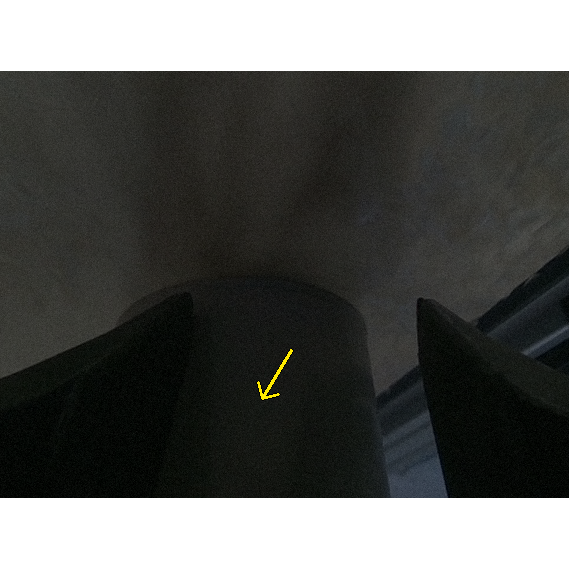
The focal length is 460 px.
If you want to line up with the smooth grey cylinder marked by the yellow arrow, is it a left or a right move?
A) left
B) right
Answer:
A
